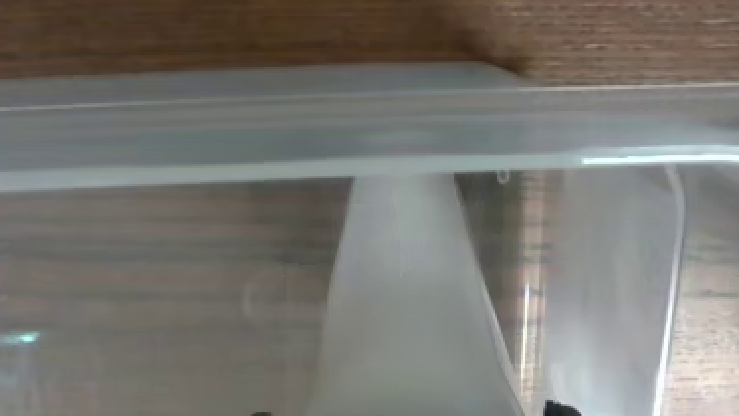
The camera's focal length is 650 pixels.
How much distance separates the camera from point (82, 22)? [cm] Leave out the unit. 14.5
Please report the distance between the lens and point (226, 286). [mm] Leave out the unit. 170
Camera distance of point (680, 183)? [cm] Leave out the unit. 16.4
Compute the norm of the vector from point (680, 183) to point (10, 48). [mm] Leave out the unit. 165
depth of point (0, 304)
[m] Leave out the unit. 0.169
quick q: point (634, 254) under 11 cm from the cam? no
